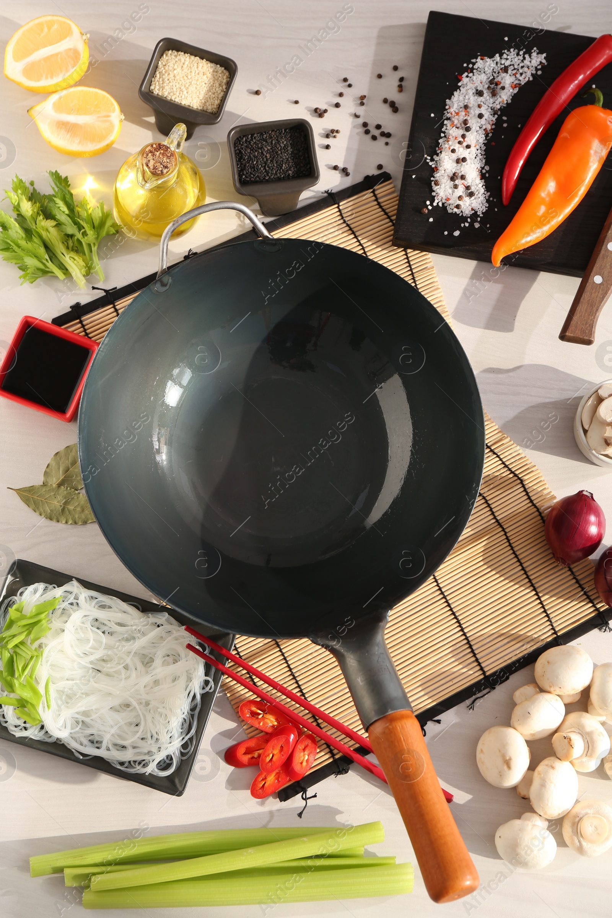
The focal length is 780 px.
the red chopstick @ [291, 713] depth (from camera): 59.8 cm
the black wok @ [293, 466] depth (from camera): 58.5 cm
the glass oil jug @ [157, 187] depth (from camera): 59.6 cm
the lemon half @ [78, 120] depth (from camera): 63.1 cm
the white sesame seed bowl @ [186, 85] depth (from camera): 62.6 cm
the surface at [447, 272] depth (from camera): 66.8 cm
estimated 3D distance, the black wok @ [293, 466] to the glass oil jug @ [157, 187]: 23.7 cm
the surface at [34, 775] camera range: 63.2 cm
